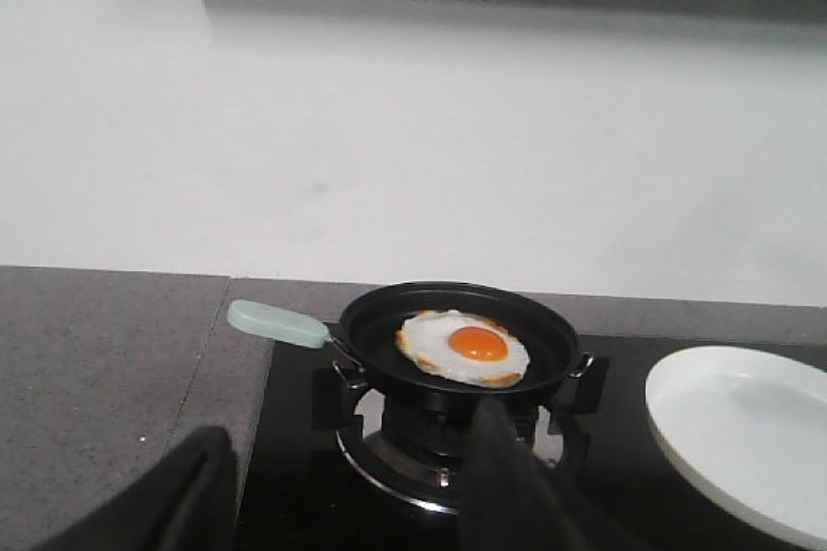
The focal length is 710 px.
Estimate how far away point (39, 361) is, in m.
0.589
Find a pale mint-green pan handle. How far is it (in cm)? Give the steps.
Location: (277, 324)
Edges: (228, 312), (330, 336)
Apparent span = √((330 − 228)² + (336 − 312)²) = 105 px
Real span ≈ 6.4 cm
Distance from the camera = focal length × real span ÷ apparent span = 710 × 6.4 ÷ 105 = 43.3 cm
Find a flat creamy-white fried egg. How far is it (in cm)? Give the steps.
Location: (465, 350)
Edges: (398, 331), (527, 364)
Apparent span = √((527 − 398)² + (364 − 331)²) = 133 px
Real span ≈ 9.4 cm
Distance from the camera = focal length × real span ÷ apparent span = 710 × 9.4 ÷ 133 = 50.2 cm
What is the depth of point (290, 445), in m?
0.502
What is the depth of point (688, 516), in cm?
45.7
